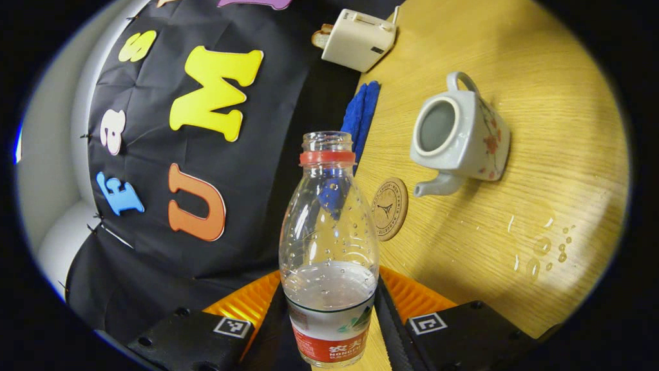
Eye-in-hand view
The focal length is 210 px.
How far back from the lens is point [379, 105]?
38.2 cm
Judging from the image, how far is point [301, 307] from the round cork coaster @ [389, 208]?
18.5 cm
Distance from point [189, 288] to point [413, 91]?
99.1 cm
